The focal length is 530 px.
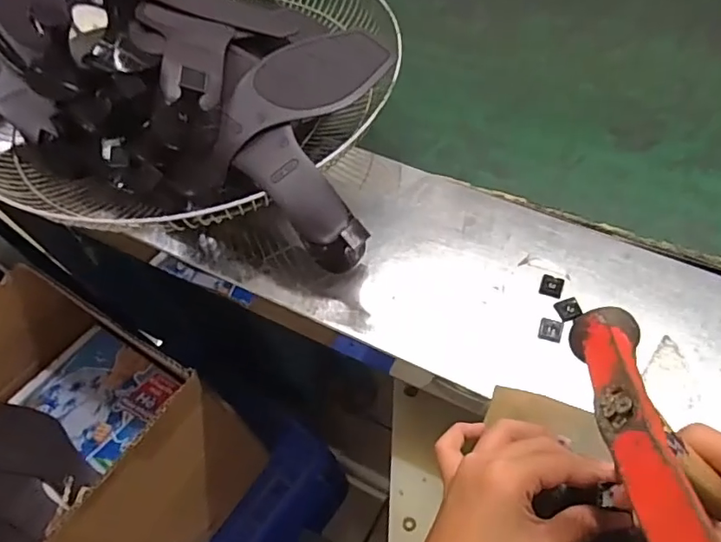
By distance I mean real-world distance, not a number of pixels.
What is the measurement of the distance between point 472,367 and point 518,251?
125 millimetres

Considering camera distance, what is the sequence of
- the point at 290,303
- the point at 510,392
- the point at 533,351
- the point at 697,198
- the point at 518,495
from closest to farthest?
the point at 518,495 → the point at 510,392 → the point at 533,351 → the point at 290,303 → the point at 697,198

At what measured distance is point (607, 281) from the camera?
18.09 inches

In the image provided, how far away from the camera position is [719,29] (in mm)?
682

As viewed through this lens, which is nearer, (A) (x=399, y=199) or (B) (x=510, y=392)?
(B) (x=510, y=392)

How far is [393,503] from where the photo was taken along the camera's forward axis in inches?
19.15

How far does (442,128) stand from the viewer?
63.7 cm

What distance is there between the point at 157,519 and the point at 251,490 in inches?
8.73

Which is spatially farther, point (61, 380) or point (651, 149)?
point (61, 380)

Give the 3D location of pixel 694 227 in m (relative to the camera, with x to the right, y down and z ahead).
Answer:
(0.330, -0.043, 0.509)

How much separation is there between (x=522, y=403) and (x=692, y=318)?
0.593 ft

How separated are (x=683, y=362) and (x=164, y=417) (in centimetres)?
50.8

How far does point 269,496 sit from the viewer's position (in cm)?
83.8

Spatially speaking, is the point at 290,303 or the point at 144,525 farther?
the point at 144,525

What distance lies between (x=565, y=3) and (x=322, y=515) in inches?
37.95

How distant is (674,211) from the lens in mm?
521

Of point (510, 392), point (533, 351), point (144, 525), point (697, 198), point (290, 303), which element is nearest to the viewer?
point (510, 392)

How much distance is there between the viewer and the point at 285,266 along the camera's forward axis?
1.823ft

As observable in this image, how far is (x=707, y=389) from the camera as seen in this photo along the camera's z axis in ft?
1.287

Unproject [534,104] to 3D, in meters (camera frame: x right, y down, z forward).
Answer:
(0.207, -0.196, 0.633)

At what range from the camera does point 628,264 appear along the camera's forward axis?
1.542ft

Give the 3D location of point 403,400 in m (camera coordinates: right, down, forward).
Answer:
(0.044, 0.132, 0.534)

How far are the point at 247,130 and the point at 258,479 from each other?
62.8 centimetres
